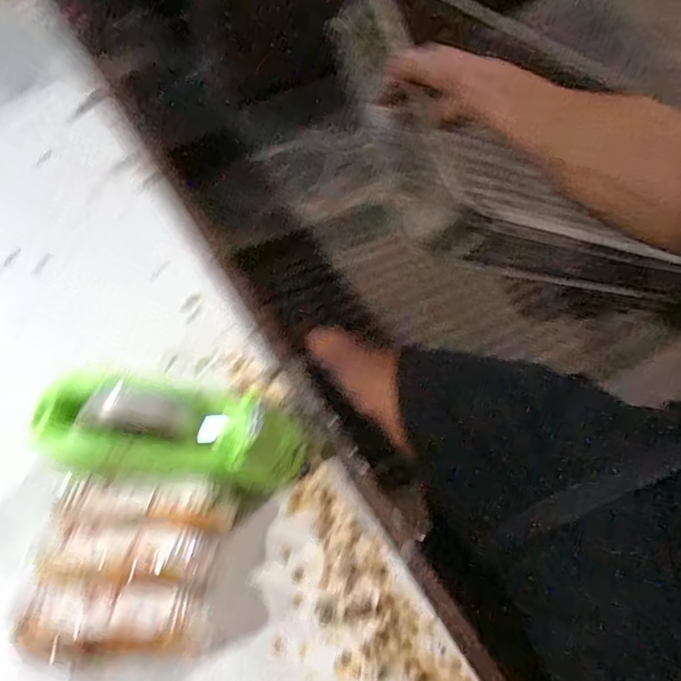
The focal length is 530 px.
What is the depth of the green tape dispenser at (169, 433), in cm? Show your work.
Opposite edges: (32, 413), (308, 445)
True size ≈ 22.9 cm
Size in pixels = √((308 − 32)² + (445 − 413)²) = 278 px
Distance = focal length × true size ÷ size in pixels = 530 × 22.9 ÷ 278 = 43.7 cm
